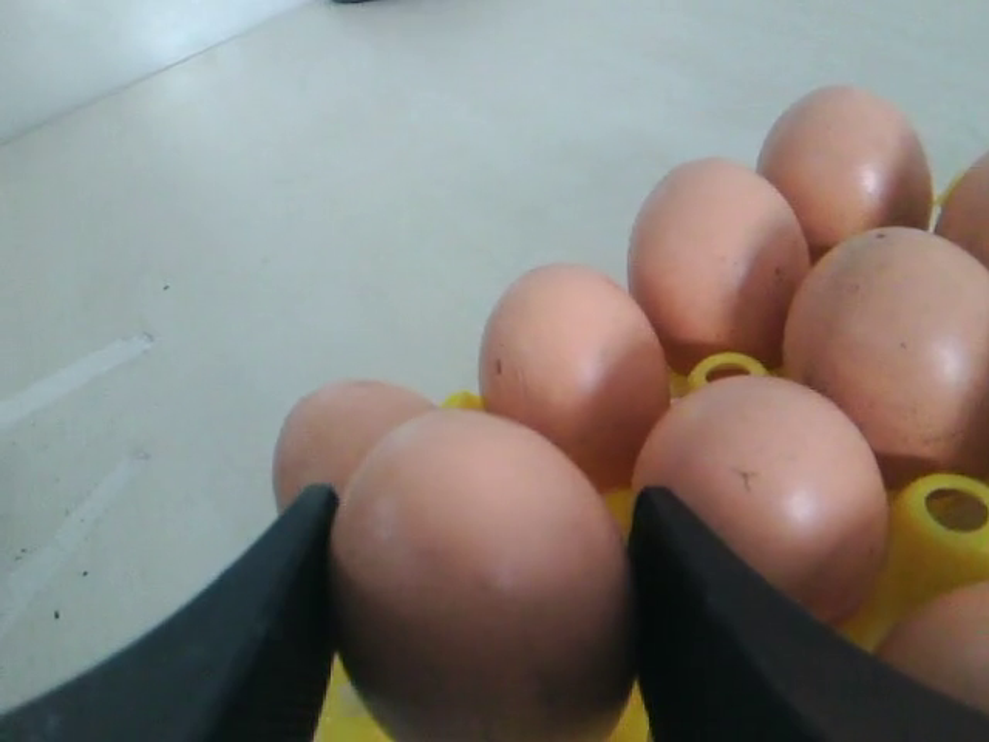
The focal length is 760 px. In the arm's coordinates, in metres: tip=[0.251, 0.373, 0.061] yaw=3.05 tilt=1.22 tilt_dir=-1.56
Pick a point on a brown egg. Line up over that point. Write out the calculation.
Brown egg: at (481, 578)
Spot straight below the gripper: (488, 541)
Error right in the image ≈ 0.005 m
Error up in the image ≈ -0.021 m
Image right, in the arm's axes = (cos(yaw), sin(yaw)) = (cos(3.05), sin(3.05)) = (-0.996, 0.091)
Image up, in the arm's axes = (-sin(yaw), cos(yaw)) = (-0.091, -0.996)
Move = error right · image right + error up · image up = 0.005 · (-0.996, 0.091) + (-0.021) · (-0.091, -0.996) = (-0.003, 0.021) m
New position = tip + move = (0.251, 0.373) + (-0.003, 0.021) = (0.248, 0.394) m
Distance to move = √((-0.003)² + 0.021²) = 0.021 m
Lined up already (within 0.02 m)? 0.021 ≥ 0.02, so no
